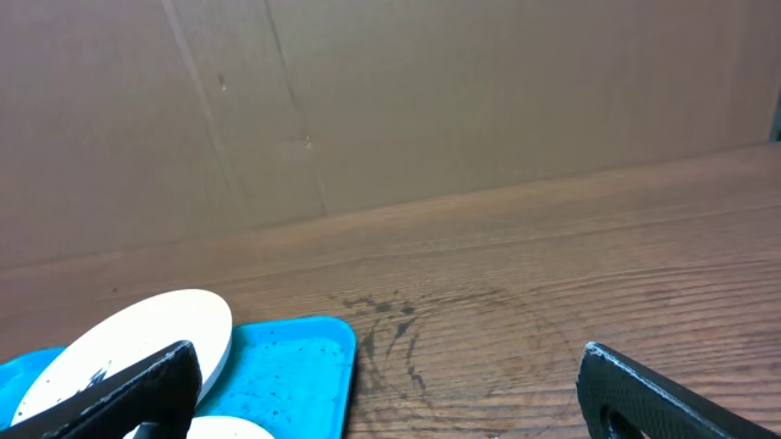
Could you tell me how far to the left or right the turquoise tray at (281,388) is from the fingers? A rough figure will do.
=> About 0.09 metres to the left, I think.
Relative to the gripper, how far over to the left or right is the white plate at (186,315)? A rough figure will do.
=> 0.22 metres to the left, approximately.
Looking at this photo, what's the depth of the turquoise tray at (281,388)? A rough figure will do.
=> I'd say 0.34 metres.
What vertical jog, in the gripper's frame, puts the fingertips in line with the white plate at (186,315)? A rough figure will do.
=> It's 0.20 metres down.
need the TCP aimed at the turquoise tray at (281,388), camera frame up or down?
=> In the picture, down.
